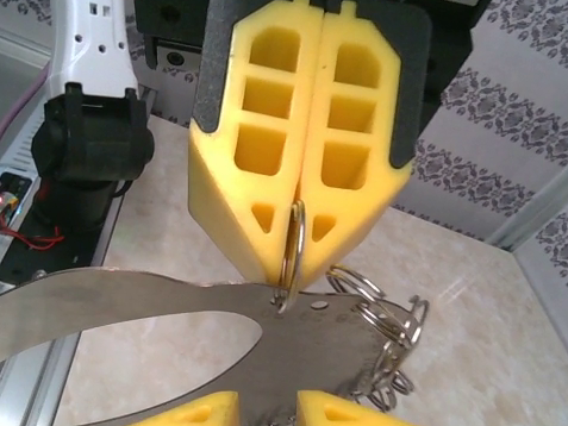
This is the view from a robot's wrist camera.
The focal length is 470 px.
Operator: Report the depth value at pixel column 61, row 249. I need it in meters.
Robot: 0.429 m
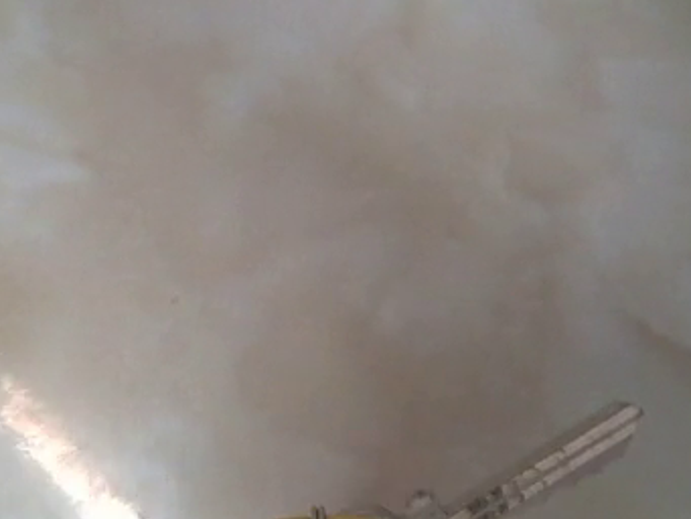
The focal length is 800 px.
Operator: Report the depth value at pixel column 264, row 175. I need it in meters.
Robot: 0.121 m
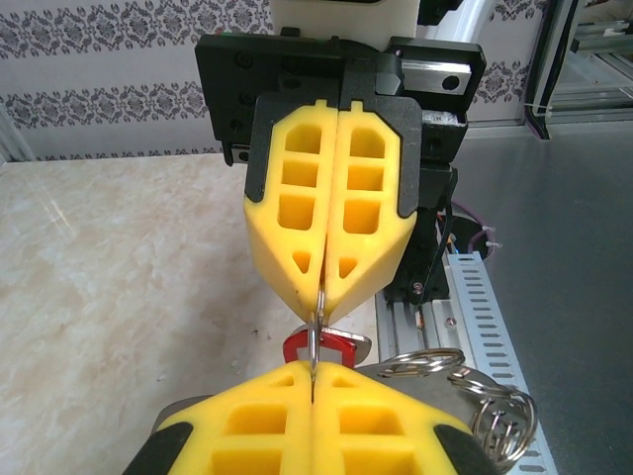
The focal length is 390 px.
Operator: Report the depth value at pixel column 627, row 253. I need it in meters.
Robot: 0.446 m
